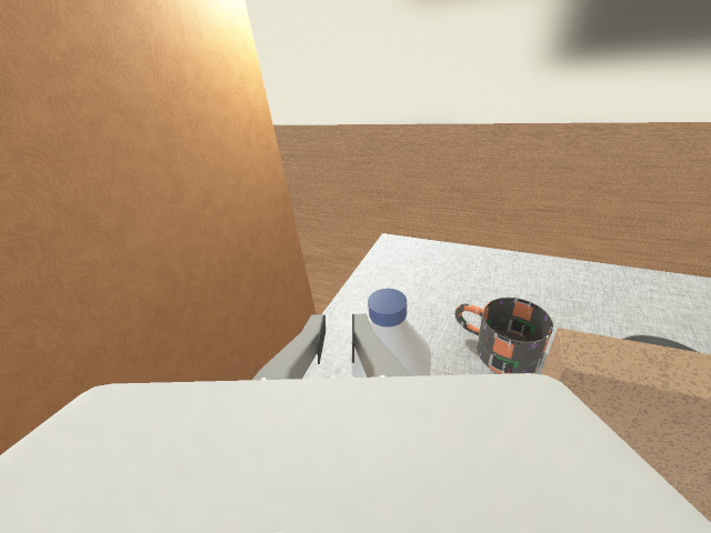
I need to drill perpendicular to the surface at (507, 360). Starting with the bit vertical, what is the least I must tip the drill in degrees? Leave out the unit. 89
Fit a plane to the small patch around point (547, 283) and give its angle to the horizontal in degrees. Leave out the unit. 0
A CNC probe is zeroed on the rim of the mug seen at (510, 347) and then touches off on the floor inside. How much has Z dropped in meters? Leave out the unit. 0.061
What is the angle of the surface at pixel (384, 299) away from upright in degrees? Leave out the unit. 90
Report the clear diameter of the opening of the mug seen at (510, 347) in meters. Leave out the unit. 0.076
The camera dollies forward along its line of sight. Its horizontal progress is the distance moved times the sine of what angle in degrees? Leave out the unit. 55
